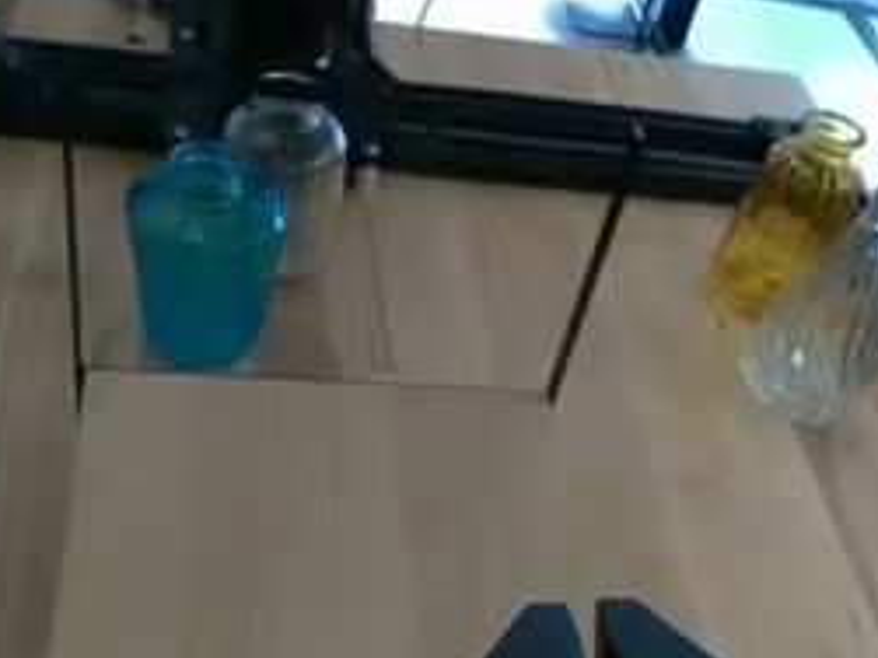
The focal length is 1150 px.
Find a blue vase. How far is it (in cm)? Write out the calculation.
Position in the image: (211, 222)
Edges: (134, 255), (278, 255)
Span in pixels = 278 - 134 = 144 px
True span ≈ 6.2 cm
Depth = focal length × true span / span in pixels = 1150 × 6.2 / 144 = 49.5 cm
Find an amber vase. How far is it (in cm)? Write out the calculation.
Position in the image: (799, 204)
Edges: (709, 299), (862, 131)
Span in pixels = √((862 - 709)² + (299 - 131)²) = 227 px
True span ≈ 12.2 cm
Depth = focal length × true span / span in pixels = 1150 × 12.2 / 227 = 61.8 cm
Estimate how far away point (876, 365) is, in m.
0.607
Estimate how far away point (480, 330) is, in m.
0.605
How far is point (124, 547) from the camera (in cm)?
40.9
